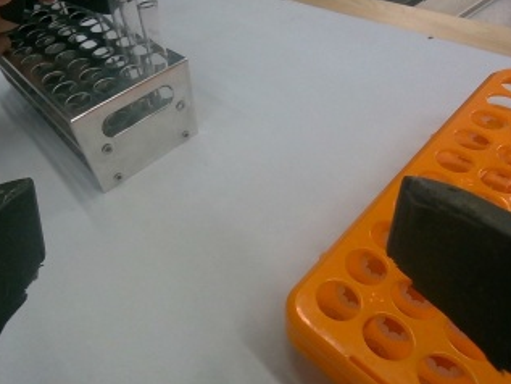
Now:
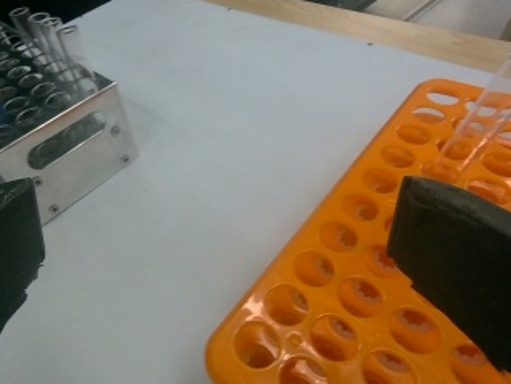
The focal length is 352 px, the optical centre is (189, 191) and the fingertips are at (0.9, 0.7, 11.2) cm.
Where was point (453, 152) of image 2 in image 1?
out of view
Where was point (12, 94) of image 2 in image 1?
[85, 65]
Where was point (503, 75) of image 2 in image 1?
out of view
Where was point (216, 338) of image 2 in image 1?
[298, 291]
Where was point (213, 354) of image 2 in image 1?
[296, 304]
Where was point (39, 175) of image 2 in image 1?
[110, 142]
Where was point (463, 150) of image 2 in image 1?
out of view
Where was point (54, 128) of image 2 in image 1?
[128, 98]
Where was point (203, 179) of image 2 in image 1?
[263, 158]
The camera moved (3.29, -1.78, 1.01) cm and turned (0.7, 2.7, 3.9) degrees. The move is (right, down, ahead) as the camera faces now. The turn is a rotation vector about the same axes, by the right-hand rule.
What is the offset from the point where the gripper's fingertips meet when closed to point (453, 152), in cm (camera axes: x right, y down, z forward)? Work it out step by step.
In image 1: out of view, so can't triangulate
Depth by eye ~ 18.5 cm
Right of the camera = (x - centre x) * depth / focal length = (453 - 189) * 18.5 / 352 = 13.9 cm
Down from the camera = (y - centre y) * depth / focal length = (152 - 191) * 18.5 / 352 = -2.0 cm
Offset = (right, down, depth) - fingertips = (13.9, -2.0, 18.5) - (0.9, 0.7, 11.2) = (13.0, -2.7, 7.3) cm
If I closed now, would that point be between the fingertips? no
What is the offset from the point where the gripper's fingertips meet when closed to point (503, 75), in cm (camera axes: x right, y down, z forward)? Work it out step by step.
In image 1: out of view, so can't triangulate
Depth by eye ~ 14.1 cm
Right of the camera = (x - centre x) * depth / focal length = (503 - 189) * 14.1 / 352 = 12.6 cm
Down from the camera = (y - centre y) * depth / focal length = (75 - 191) * 14.1 / 352 = -4.6 cm
Offset = (right, down, depth) - fingertips = (12.6, -4.6, 14.1) - (0.9, 0.7, 11.2) = (11.7, -5.3, 2.9) cm
If I closed now, would that point be between the fingertips? no
